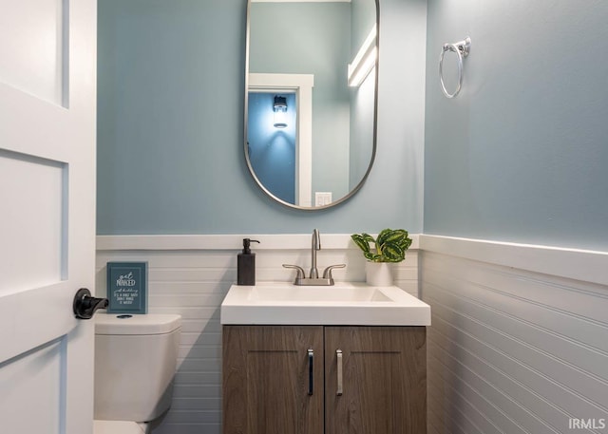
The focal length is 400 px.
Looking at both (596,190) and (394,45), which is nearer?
(596,190)

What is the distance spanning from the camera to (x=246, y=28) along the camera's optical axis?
1.56 metres

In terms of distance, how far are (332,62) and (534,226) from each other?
1.00m

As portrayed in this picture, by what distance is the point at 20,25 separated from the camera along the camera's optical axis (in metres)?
0.71

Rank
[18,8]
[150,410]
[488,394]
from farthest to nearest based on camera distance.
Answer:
[150,410], [488,394], [18,8]

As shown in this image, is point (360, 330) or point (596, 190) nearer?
point (596, 190)

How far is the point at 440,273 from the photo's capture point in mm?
1433

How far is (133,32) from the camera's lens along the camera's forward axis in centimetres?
155

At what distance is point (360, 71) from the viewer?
1.59 m

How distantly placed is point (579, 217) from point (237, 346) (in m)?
0.88

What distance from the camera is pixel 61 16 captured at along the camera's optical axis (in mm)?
824

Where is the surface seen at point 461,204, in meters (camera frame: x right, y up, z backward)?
(0.50, 0.04, -1.28)

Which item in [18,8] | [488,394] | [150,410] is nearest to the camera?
[18,8]

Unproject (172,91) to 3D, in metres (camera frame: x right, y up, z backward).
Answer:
(-0.51, 0.48, -1.56)

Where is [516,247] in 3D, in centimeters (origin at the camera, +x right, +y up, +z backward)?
(49, -7, -94)

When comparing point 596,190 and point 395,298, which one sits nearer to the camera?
point 596,190

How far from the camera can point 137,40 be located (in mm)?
1555

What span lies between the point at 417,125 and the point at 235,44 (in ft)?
2.58

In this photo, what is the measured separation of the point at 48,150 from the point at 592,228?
1.02 meters

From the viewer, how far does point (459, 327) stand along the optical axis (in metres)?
1.29

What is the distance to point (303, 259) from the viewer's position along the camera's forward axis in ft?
5.21

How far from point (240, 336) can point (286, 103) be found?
2.93 feet

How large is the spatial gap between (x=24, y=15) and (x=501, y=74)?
106 cm
